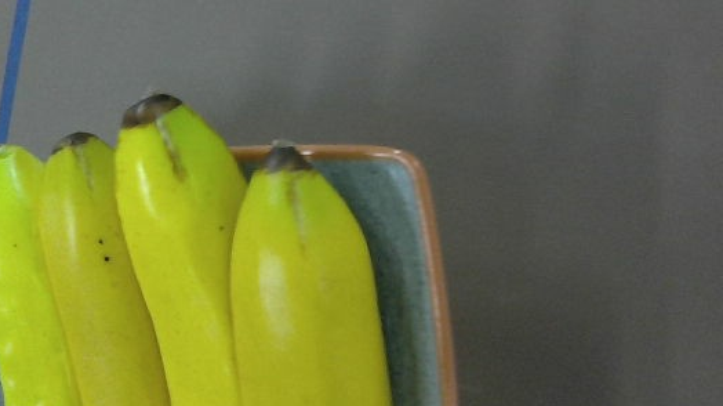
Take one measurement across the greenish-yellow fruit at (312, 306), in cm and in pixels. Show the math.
Real size ≈ 3.6 cm
Endpoints: (233, 315), (376, 300)
Size in pixels = sqrt((376 - 233)^2 + (315 - 300)^2) = 144 px
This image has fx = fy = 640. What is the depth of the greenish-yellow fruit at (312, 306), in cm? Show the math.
Distance = focal length * real size / size in pixels = 640 * 3.6 / 144 = 16.0 cm
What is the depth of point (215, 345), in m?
0.169
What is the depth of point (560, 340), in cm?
20.9
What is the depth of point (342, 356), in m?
0.156
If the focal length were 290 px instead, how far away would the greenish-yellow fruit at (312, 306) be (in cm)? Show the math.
Distance = focal length * real size / size in pixels = 290 * 3.6 / 144 = 7.2 cm
